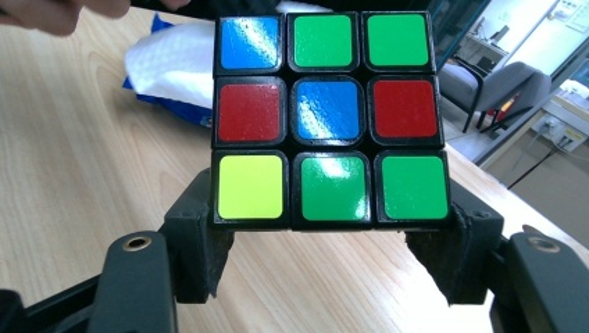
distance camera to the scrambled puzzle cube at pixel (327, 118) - 3.0 inches.
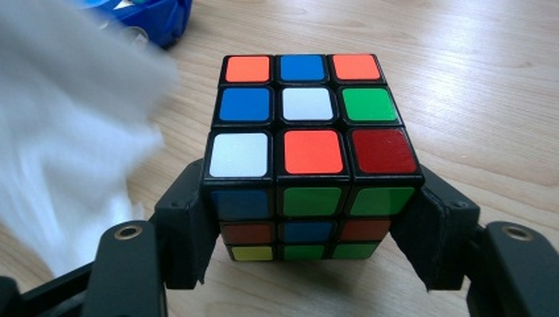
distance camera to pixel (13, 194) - 5.2 inches.
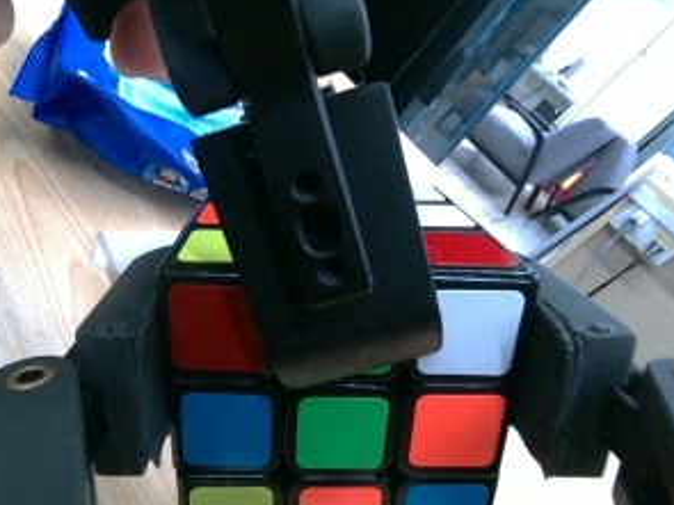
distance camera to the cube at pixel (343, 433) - 3.1 inches.
